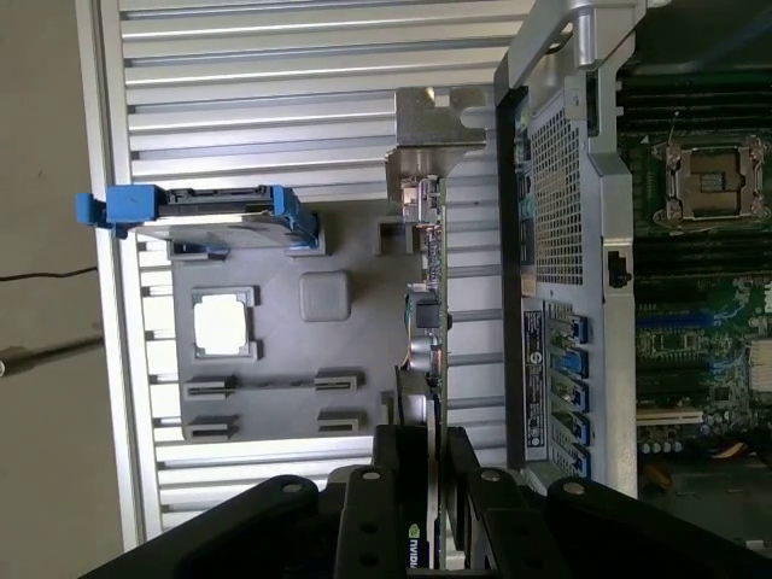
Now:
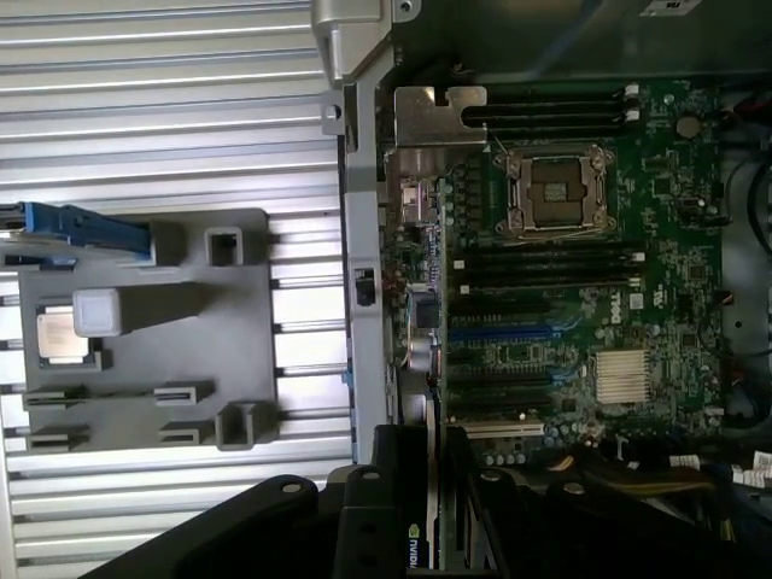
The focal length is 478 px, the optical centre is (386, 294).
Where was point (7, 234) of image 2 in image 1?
[239, 218]
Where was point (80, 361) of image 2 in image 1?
[236, 351]
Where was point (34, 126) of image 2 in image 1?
[187, 115]
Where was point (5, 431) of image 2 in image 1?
[153, 421]
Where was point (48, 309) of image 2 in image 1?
[205, 298]
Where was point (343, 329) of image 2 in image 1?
[492, 319]
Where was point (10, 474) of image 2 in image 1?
[158, 464]
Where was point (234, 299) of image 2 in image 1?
[390, 289]
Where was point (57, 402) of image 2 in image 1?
[217, 391]
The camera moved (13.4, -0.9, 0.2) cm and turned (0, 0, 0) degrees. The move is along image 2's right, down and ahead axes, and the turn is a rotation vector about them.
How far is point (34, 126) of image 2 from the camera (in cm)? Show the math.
Match in image 1: (187, 115)
Lens distortion: small
Corrected for the turn = (187, 115) rotated by (0, 0, 0) degrees = (187, 115)
Shift in x = 187 − 34 = 153 px
Pixels from centre = 187 − 386 = -199 px
Depth = (focal length × move right − pixels from centre × move ahead) ÷ shift = (478 × 13.4 − (-199) × 0.2) ÷ 153 = (6405.2 − (-39.8)) ÷ 153 = 6445 ÷ 153 = 42.1 cm
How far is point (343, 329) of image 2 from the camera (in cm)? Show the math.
Match in image 1: (492, 319)
Lens distortion: small
Corrected for the turn = (492, 319) rotated by (0, 0, 0) degrees = (492, 319)
Shift in x = 492 − 343 = 149 px
Pixels from centre = 492 − 386 = 106 px
Depth = (focal length × move right − pixels from centre × move ahead) ÷ shift = (478 × 13.4 − 106 × 0.2) ÷ 149 = (6405.2 − 21.2) ÷ 149 = 6384 ÷ 149 = 42.8 cm
